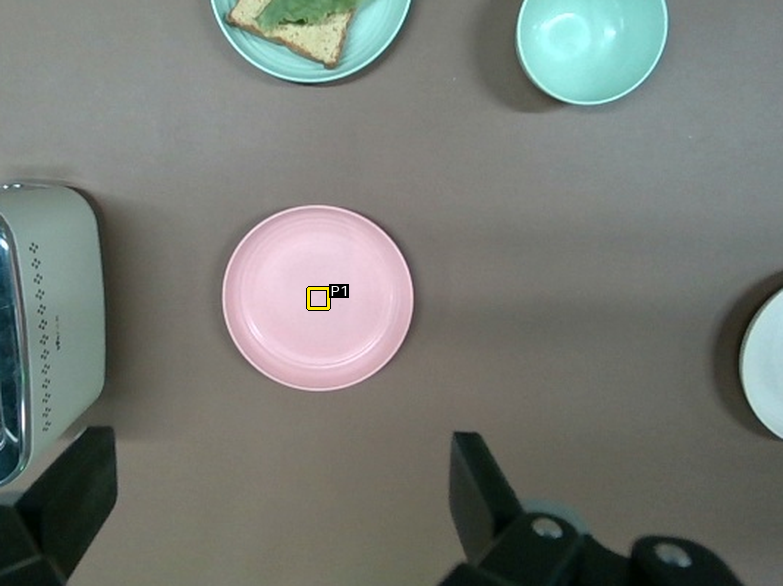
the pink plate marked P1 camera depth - 24.2 inches
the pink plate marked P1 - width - 8.0 inches
